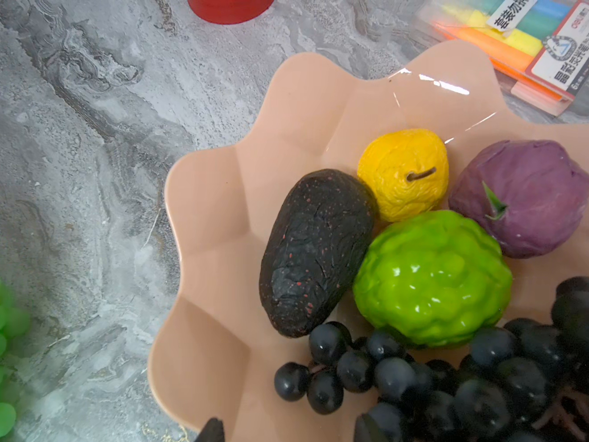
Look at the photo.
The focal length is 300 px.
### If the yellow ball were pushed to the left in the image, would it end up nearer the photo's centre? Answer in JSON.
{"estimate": "yes"}

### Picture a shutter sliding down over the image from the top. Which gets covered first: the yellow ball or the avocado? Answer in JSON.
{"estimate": "the yellow ball"}

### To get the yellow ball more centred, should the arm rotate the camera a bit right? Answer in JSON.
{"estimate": "yes"}

